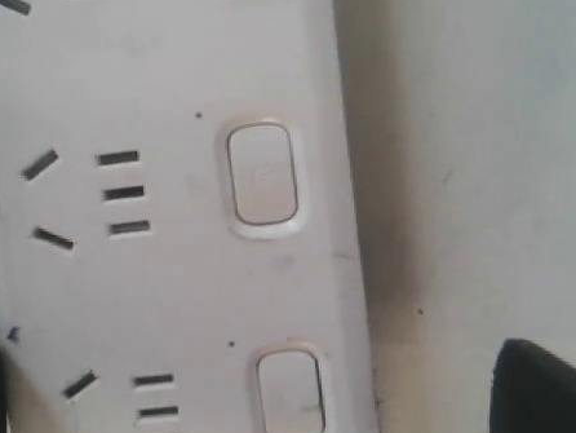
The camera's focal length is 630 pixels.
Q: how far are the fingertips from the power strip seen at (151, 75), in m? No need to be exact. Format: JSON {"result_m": 0.06}
